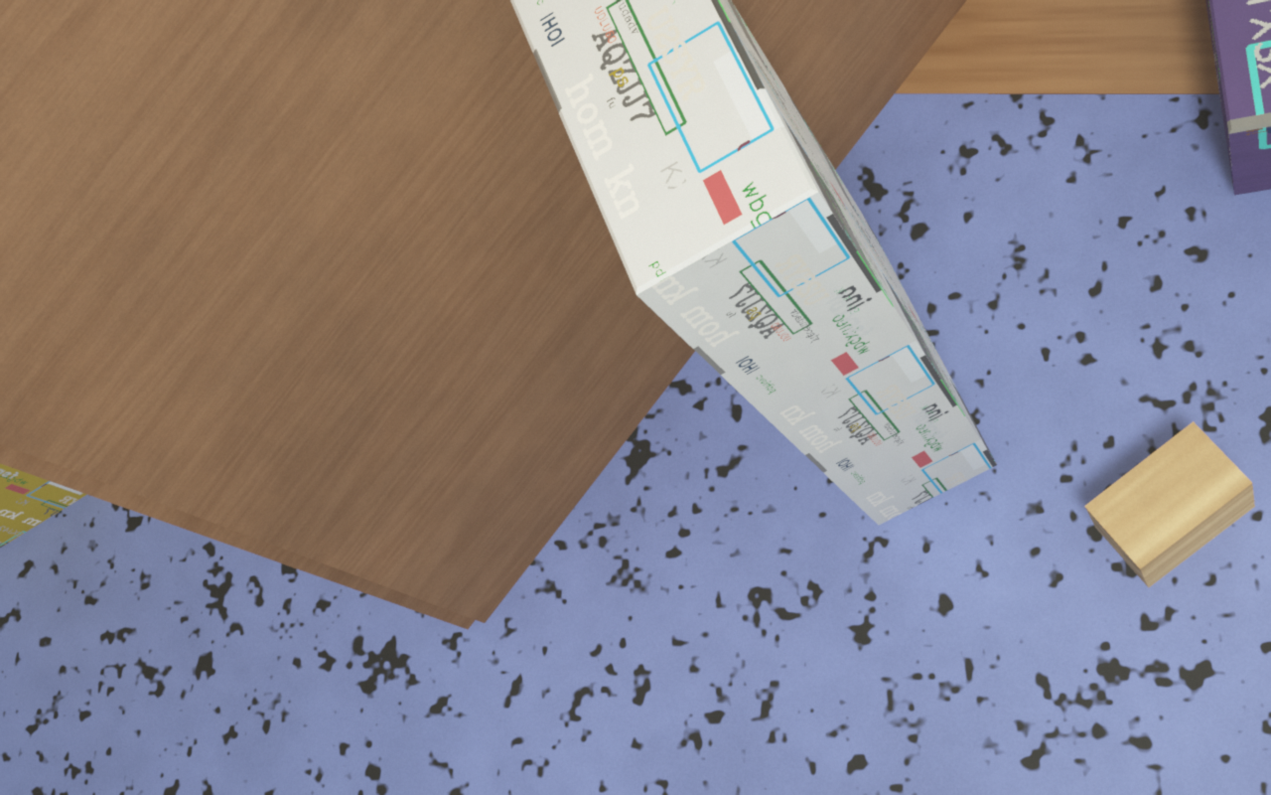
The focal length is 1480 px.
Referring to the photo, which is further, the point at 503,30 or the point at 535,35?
the point at 503,30

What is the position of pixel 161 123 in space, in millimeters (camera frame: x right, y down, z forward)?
(-92, -53, 286)

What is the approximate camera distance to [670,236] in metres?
0.278

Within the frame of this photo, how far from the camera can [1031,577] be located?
417mm

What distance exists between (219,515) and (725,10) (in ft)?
0.566

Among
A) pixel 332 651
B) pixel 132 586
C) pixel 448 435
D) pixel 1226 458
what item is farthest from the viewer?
pixel 132 586

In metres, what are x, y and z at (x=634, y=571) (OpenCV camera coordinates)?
(0.000, 0.055, 0.465)

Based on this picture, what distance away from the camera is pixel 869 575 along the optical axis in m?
0.435

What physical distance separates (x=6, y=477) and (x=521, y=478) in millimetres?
212

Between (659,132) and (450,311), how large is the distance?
0.366ft

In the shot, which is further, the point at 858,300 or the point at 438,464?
the point at 438,464

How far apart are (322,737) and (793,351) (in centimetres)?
25.2

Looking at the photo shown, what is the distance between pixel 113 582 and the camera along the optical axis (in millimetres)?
547

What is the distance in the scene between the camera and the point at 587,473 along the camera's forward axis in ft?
1.556

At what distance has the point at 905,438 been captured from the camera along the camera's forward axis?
38.7cm

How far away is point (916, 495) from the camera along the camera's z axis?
42.7cm

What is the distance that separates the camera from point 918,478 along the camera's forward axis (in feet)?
1.365
